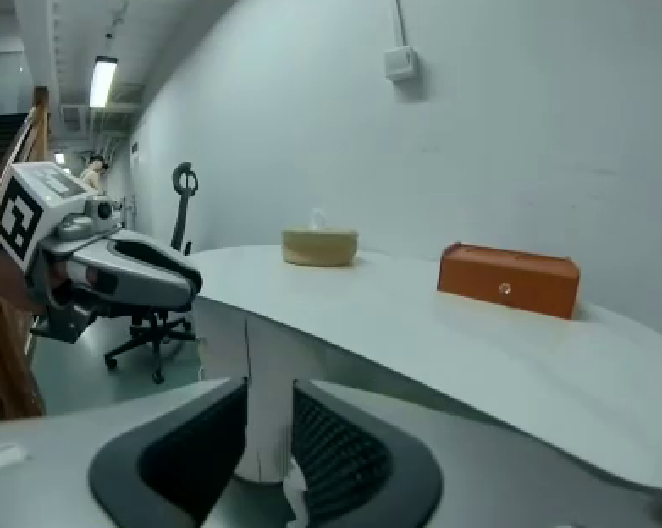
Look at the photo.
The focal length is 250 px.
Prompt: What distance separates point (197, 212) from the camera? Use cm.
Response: 172.2 centimeters

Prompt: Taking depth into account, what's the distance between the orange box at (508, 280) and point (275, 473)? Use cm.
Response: 84.9 centimeters

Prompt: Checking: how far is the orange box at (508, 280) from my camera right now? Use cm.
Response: 43.4 centimeters

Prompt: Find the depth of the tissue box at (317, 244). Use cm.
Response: 67.0 centimeters

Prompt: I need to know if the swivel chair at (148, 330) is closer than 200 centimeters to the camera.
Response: yes

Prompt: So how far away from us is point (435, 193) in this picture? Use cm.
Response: 72.6 centimeters

